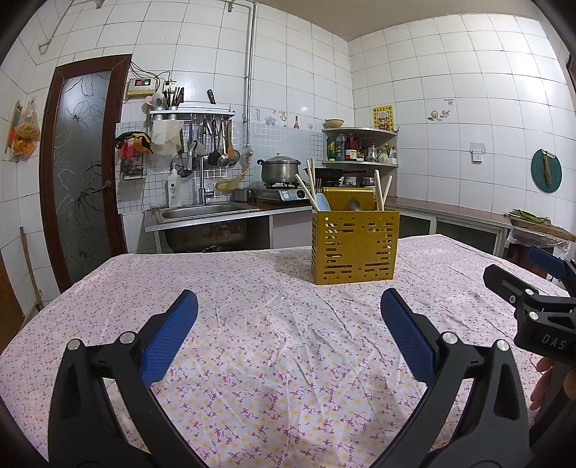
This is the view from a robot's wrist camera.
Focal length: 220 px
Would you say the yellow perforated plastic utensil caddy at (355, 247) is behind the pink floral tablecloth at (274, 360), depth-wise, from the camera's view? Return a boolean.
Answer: true
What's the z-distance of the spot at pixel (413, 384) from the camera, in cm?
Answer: Close to 15.1 centimeters.
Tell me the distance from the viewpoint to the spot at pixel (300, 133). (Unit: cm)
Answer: 184.2 centimeters.
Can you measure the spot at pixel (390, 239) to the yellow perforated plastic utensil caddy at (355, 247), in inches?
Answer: They're about 2.6 inches apart.
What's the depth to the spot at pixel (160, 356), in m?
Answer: Maybe 0.063 meters.
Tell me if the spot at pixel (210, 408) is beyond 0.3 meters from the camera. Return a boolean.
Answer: false
